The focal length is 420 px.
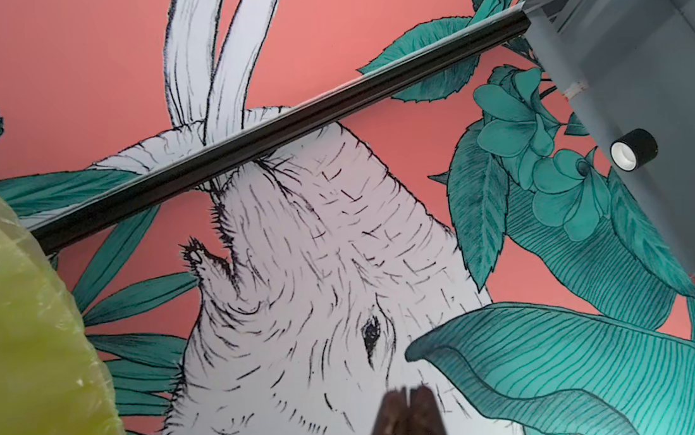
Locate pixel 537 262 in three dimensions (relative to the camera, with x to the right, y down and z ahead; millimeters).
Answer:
(293, 63, 633)

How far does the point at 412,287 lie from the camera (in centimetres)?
63.6

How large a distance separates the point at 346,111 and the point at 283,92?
0.112 m

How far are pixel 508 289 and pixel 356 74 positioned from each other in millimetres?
390

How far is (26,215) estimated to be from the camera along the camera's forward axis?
0.605 meters

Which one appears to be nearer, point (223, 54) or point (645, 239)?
point (223, 54)

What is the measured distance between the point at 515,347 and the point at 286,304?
13.05 inches

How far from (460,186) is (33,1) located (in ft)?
1.779

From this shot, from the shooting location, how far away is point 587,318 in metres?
0.611

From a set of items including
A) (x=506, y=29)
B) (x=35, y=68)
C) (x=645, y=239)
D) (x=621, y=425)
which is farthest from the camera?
(x=506, y=29)

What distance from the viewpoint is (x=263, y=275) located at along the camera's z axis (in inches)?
25.52

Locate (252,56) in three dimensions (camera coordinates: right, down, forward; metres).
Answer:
(-0.114, -0.187, 0.525)

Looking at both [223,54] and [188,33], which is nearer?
[188,33]

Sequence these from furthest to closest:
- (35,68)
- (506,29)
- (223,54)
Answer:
1. (506,29)
2. (223,54)
3. (35,68)

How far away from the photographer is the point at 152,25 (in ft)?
1.379

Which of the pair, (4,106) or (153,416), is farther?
(153,416)

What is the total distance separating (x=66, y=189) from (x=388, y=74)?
0.475m

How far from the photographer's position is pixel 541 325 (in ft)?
2.010

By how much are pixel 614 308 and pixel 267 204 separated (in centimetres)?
54.3

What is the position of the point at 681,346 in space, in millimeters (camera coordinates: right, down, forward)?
(494, 177, 595)

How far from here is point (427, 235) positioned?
65.2cm

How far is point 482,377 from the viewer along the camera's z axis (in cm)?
60.3

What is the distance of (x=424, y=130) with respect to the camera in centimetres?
69.2
